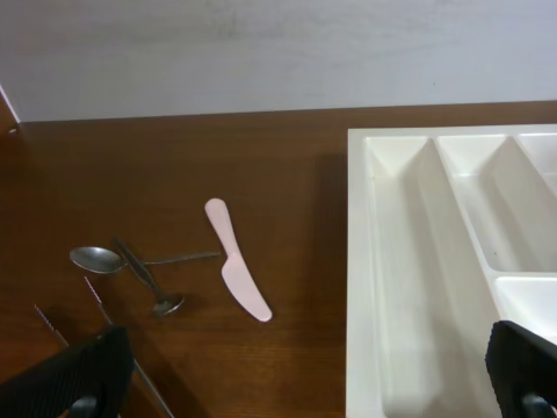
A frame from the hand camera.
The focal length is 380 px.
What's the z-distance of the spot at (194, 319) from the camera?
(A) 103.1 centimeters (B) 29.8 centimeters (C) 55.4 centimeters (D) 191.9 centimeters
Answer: B
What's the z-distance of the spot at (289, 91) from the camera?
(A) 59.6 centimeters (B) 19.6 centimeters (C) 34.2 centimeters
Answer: A
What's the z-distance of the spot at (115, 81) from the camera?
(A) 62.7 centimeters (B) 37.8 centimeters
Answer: A
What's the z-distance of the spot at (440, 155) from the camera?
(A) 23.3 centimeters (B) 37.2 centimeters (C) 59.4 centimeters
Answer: B
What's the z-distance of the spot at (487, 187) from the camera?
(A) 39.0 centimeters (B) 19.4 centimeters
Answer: A
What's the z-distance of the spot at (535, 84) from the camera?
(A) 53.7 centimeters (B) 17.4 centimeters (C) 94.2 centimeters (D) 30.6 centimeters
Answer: A
